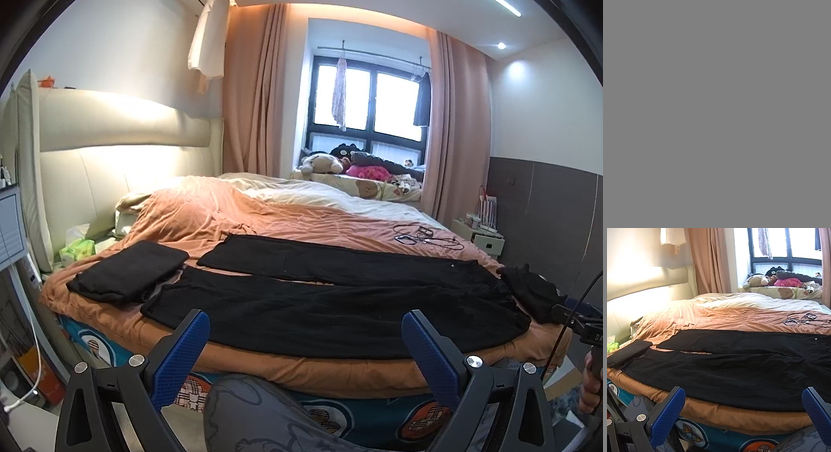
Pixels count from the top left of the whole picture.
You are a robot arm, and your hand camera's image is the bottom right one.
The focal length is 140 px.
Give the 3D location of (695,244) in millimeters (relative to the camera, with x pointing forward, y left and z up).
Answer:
(1305, 303, 1020)

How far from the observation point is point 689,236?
1273 mm

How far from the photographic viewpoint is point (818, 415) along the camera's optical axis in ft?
0.224

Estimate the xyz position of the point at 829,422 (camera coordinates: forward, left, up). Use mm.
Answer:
(54, -61, -47)

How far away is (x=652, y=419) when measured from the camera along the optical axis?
0.070 meters

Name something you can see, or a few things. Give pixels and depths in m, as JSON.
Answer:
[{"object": "folded black garment", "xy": [627, 353], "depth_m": 0.492}]

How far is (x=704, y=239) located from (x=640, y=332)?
117.3cm

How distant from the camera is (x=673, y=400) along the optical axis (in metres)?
0.093

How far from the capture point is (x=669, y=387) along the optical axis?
31.4 centimetres

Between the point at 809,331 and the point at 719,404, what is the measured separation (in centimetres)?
50.0

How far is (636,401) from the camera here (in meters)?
0.275

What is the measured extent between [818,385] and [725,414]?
20.0cm

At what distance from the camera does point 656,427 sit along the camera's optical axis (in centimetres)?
6.7

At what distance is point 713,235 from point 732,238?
0.627 ft

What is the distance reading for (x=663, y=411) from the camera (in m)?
0.079
